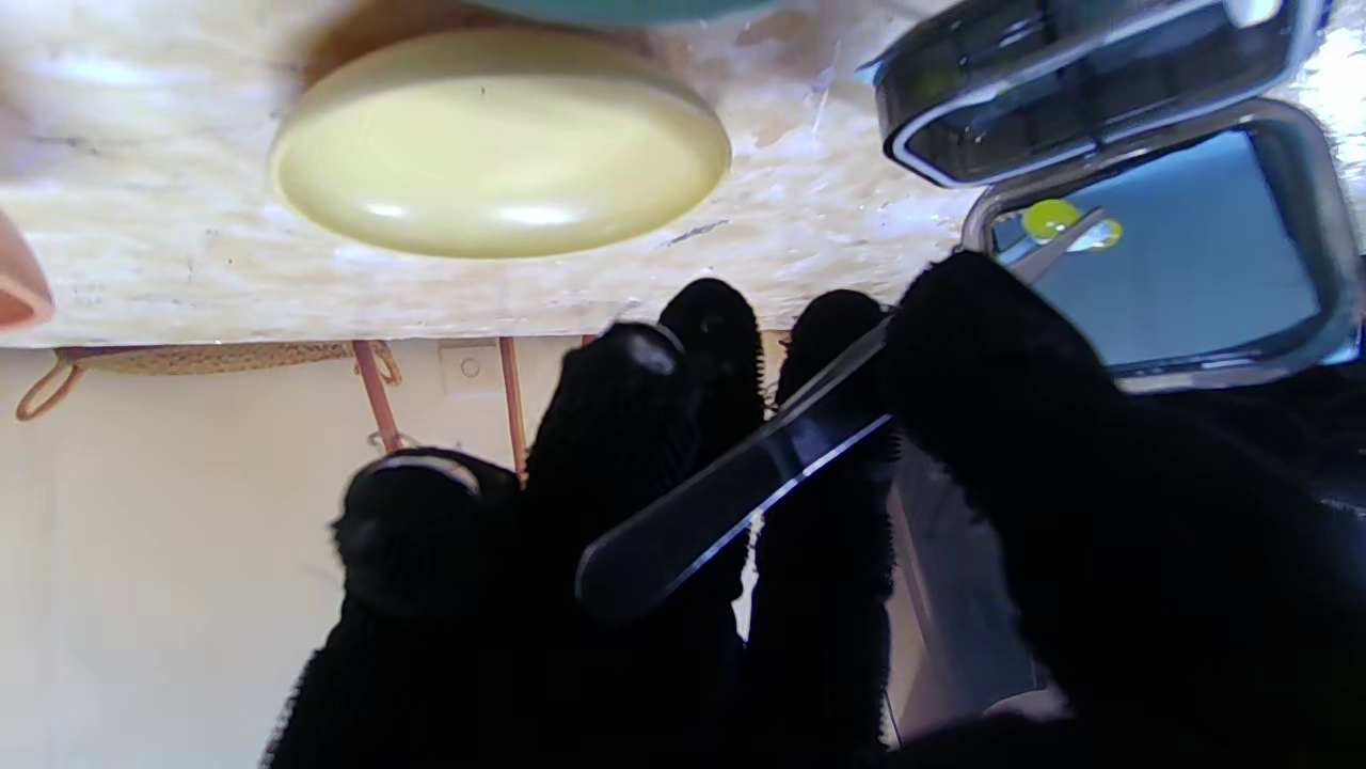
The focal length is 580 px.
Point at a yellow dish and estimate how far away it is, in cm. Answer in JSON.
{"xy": [491, 142], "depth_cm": 14.1}
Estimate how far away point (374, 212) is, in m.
0.150
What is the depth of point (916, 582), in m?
0.606
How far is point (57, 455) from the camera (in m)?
0.311
